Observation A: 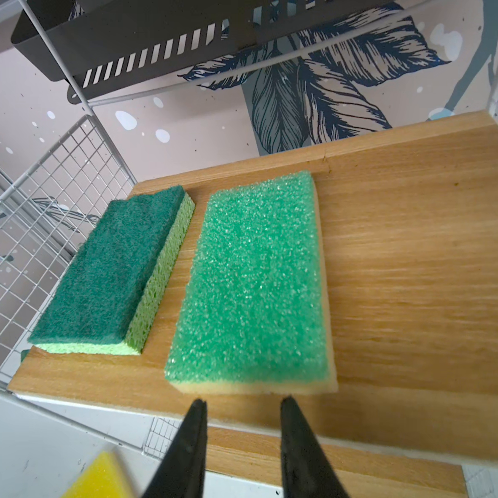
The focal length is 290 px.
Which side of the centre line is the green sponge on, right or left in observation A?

left

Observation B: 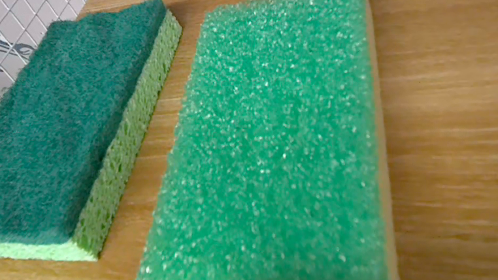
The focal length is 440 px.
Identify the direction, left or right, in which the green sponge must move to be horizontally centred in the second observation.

right

